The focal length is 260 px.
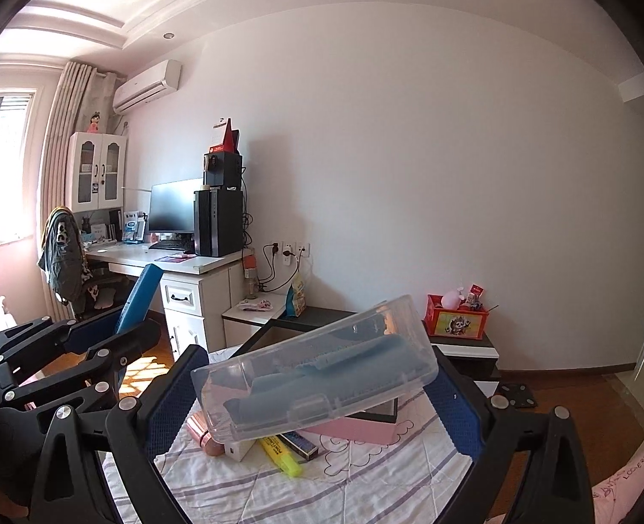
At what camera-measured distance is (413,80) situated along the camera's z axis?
1.25 meters

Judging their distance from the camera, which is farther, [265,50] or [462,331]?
[265,50]

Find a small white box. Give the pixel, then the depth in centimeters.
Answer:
[242, 448], 25.2 centimeters

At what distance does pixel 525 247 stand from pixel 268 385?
1.73 metres

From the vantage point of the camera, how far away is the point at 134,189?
1856 millimetres

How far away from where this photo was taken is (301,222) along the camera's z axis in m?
1.55

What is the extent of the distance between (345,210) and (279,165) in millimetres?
490

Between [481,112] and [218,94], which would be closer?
[481,112]

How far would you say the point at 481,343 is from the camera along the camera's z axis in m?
1.17

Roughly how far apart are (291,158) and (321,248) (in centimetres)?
57.6

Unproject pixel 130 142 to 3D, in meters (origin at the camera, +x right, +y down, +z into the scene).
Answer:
(-1.778, -1.162, 1.802)

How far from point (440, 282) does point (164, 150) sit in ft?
7.30

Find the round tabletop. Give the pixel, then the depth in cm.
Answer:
(359, 495), 21.3 cm

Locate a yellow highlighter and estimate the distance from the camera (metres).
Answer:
(280, 452), 0.268 metres

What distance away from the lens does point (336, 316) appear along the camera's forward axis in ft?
4.87

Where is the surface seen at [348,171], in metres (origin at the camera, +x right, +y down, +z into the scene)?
(0.155, -0.516, 1.443)

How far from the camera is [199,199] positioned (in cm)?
128.1

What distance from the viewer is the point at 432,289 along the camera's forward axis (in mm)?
1442

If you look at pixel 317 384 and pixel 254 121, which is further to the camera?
pixel 254 121

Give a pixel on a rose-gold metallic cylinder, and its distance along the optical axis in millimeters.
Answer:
(203, 433), 255 millimeters

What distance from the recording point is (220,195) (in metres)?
1.30
